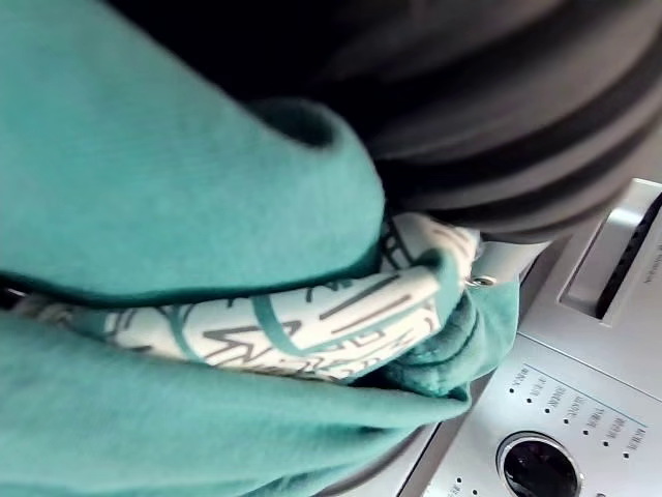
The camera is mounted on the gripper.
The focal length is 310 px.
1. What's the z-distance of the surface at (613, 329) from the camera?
About 215 mm
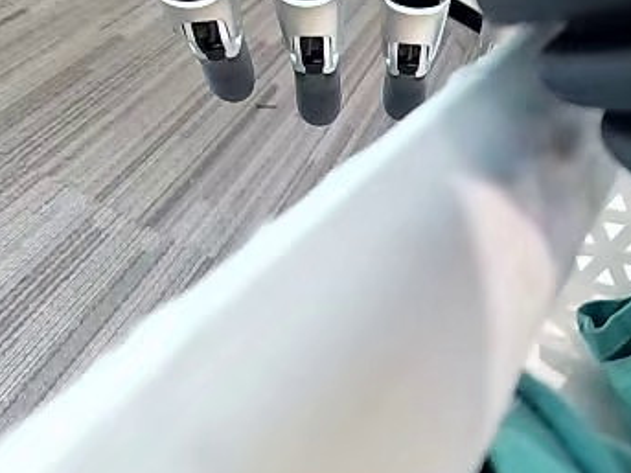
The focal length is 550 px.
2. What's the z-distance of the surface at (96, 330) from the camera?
About 621 mm
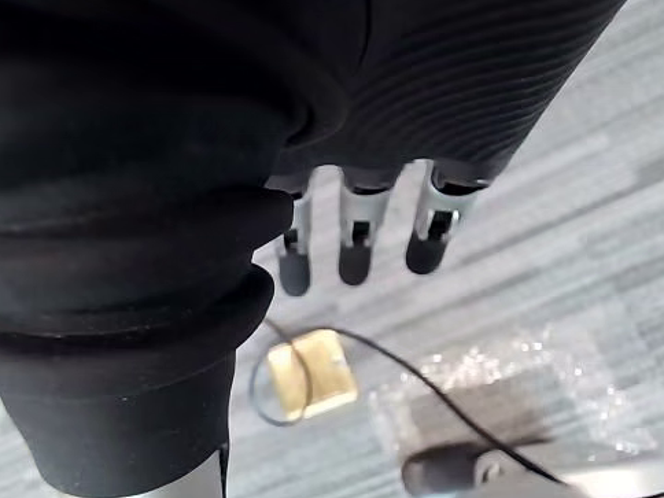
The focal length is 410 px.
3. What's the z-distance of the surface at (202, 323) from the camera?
About 63 mm
